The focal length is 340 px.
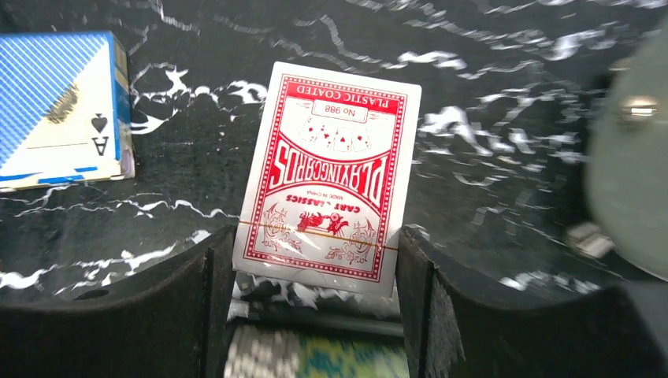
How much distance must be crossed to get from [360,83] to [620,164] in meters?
0.198

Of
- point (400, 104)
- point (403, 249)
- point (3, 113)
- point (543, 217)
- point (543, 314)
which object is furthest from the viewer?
point (543, 217)

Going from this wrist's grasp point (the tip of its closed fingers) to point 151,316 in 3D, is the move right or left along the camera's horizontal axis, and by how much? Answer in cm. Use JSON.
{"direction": "left", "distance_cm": 3.1}

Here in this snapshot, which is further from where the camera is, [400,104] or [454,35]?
[454,35]

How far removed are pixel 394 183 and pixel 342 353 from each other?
103 mm

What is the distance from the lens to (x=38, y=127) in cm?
19.5

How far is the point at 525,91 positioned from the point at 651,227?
0.459 ft

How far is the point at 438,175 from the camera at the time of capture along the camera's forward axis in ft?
0.835

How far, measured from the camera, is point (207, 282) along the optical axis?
10.3cm

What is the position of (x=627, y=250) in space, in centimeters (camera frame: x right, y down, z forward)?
(17.1, 3.4, 19.8)

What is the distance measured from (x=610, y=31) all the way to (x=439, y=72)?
178 millimetres

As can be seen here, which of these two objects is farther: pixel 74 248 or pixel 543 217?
pixel 543 217

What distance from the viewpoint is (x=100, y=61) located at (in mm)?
207

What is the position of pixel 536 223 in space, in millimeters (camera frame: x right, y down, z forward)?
(155, 24, 261)

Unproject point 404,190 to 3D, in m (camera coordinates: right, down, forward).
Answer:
(0.028, -0.001, 0.137)

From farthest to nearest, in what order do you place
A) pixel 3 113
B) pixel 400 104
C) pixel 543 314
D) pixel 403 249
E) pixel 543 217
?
pixel 543 217, pixel 3 113, pixel 400 104, pixel 403 249, pixel 543 314

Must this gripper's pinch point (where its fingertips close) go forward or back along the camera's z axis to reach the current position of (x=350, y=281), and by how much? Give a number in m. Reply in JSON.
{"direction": "back", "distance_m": 0.018}

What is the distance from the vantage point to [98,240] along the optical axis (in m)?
0.210

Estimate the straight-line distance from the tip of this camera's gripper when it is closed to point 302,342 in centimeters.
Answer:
7.2

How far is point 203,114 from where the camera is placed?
0.234 meters

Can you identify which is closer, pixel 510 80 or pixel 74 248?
pixel 74 248

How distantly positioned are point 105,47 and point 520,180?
0.303 metres

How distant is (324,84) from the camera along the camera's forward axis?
143mm

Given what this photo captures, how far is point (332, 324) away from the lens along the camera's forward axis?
0.193 meters

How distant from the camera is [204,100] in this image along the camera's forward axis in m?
0.236

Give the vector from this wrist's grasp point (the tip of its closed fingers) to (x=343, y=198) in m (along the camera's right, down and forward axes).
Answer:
(0.011, -0.015, -0.013)

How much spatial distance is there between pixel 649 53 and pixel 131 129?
14.36 inches
